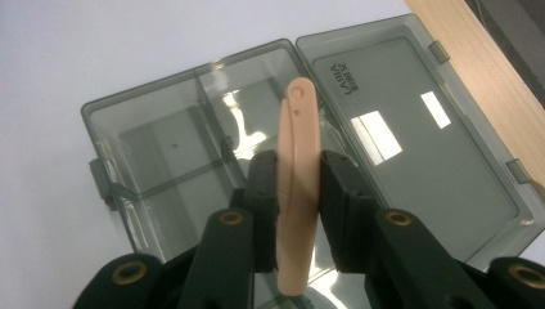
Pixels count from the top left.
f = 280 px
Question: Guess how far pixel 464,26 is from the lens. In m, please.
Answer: 0.289

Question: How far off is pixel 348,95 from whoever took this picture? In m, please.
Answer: 0.209

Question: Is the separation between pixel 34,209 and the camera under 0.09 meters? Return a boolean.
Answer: False

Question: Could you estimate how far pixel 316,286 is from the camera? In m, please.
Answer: 0.179

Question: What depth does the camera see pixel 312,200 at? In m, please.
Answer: 0.089

